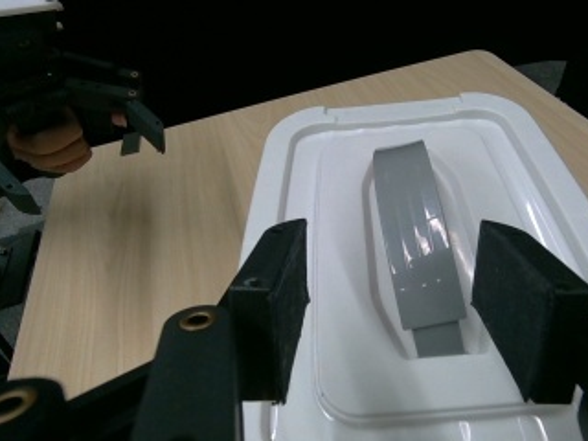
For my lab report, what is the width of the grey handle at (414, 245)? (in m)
0.025 m.
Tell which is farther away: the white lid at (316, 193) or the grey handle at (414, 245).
The white lid.
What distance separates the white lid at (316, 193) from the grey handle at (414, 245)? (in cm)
7.9 cm.
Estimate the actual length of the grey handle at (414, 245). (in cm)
9.2 cm.
